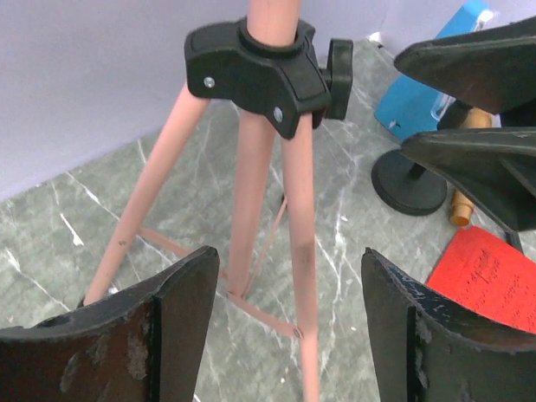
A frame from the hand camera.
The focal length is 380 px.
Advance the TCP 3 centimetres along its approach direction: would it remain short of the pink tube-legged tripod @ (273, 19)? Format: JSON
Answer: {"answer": true}
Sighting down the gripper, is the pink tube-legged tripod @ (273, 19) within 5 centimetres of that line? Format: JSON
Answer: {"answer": false}
